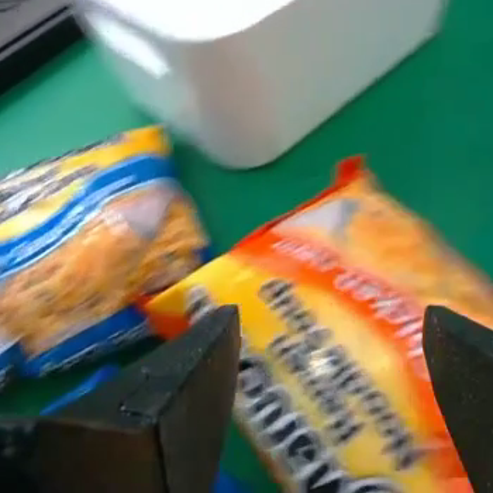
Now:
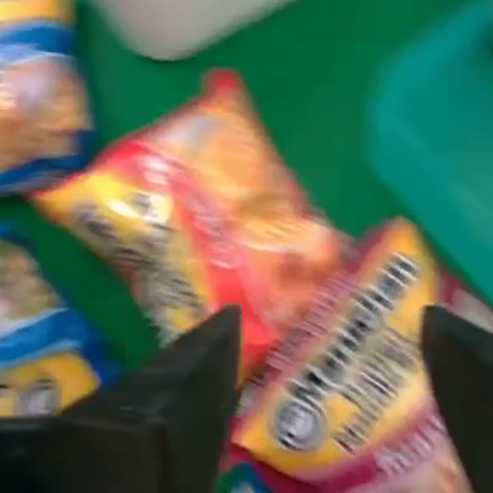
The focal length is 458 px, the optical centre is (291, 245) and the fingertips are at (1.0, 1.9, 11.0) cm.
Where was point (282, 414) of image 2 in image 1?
out of view
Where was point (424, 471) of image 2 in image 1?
out of view
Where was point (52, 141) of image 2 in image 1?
[169, 265]
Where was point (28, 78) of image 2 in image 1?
[136, 206]
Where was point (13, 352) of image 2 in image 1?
out of view
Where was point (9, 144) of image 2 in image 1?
[121, 278]
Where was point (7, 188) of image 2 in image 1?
[119, 333]
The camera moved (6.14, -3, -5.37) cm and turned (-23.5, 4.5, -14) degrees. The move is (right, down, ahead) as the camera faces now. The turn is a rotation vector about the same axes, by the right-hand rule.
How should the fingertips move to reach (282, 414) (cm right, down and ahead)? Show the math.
Same point in image 1: out of view, so can't triangulate
Depth ≈ 20.8 cm
Right of the camera = (x - centre x) * depth / focal length = (282 - 291) * 20.8 / 458 = -0.4 cm
Down from the camera = (y - centre y) * depth / focal length = (414 - 245) * 20.8 / 458 = 7.7 cm
From the fingertips = (right, down, depth) - fingertips = (-0.4, 7.7, 20.8) - (1.0, 1.9, 11.0) = (-1.4, 5.8, 9.8) cm
If I closed now, would that point be between the fingertips? no
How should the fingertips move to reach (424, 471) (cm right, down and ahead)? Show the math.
Same point in image 1: out of view, so can't triangulate
Depth ≈ 21.3 cm
Right of the camera = (x - centre x) * depth / focal length = (424 - 291) * 21.3 / 458 = 6.2 cm
Down from the camera = (y - centre y) * depth / focal length = (471 - 245) * 21.3 / 458 = 10.5 cm
From the fingertips = (right, down, depth) - fingertips = (6.2, 10.5, 21.3) - (1.0, 1.9, 11.0) = (5.2, 8.6, 10.3) cm
If I closed now, would that point be between the fingertips? no
